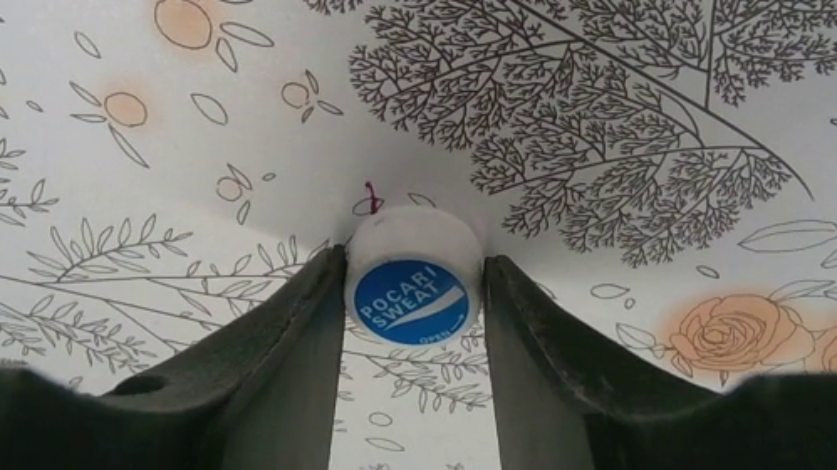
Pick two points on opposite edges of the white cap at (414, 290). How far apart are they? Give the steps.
True size ≈ 3.0 cm
Edges: (414, 207), (414, 344)
Size in pixels = 344 - 207 = 137 px
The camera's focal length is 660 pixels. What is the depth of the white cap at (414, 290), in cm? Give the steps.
Depth = focal length · true size / size in pixels = 660 · 3.0 / 137 = 14.5 cm
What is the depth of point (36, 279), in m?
0.162
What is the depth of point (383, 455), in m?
0.193
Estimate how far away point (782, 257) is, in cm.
14.6
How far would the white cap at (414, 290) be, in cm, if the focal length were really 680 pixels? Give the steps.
Depth = focal length · true size / size in pixels = 680 · 3.0 / 137 = 14.9 cm
